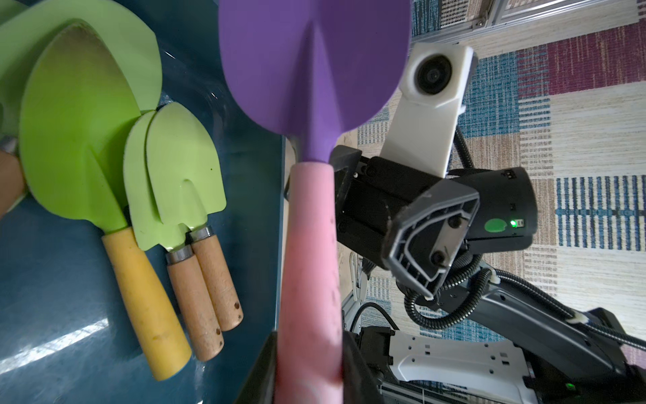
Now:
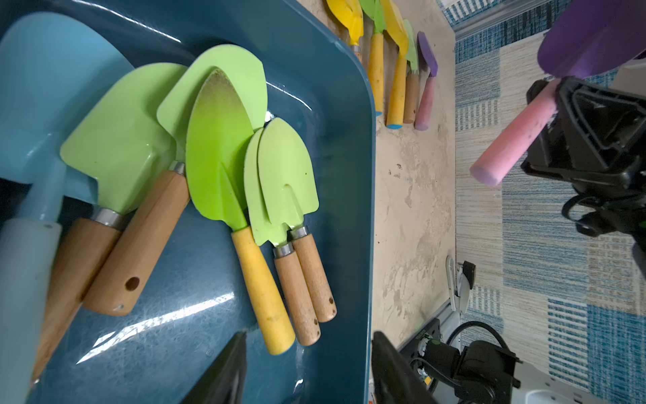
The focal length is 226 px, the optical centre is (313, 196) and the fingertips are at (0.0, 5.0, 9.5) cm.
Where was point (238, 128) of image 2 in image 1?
[115, 106]
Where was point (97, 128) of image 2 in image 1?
out of view
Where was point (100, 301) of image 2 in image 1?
out of view
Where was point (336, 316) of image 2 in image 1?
[243, 321]
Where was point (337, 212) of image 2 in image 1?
[246, 212]
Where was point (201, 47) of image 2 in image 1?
out of view
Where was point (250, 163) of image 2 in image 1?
[133, 151]
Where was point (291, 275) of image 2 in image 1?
[188, 283]
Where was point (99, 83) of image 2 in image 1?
out of view
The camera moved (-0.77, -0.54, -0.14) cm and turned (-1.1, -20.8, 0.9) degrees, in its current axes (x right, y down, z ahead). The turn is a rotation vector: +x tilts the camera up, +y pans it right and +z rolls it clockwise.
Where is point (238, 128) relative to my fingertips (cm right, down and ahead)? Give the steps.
Same point in image 1: (115, 106)
Lens distortion: small
With the camera's turn undone = (115, 106) rotated by (1.1, 20.8, -0.9) degrees = (227, 121)
Disparity in x = 227 - 238 = -11 px
Pixels from centre = 227 - 313 = -86 px
Depth = (focal length × move right - pixels from centre × move ahead) / disparity = (226 × (-0.77) - (-86) × (-0.14)) / (-11) = (-174.02 - 12.04) / (-11) = -186.06 / (-11) = 16.9 cm
Right of the camera ≈ -5.6 cm
Down from the camera ≈ -4.7 cm
Offset = (right, down, depth) - fingertips = (-5.6, -4.7, 16.9) - (0.0, 5.0, 9.5) = (-5.6, -9.7, 7.4) cm
Between the fingers? no
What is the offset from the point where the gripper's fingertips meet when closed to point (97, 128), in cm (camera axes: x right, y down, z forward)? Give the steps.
Same point in image 1: out of view, so can't triangulate
Depth ≈ 11.5 cm
Right of the camera ≈ -11.0 cm
Down from the camera ≈ -3.2 cm
Offset = (right, down, depth) - fingertips = (-11.0, -3.2, 11.5) - (0.0, 5.0, 9.5) = (-11.0, -8.2, 2.0) cm
Between the fingers? no
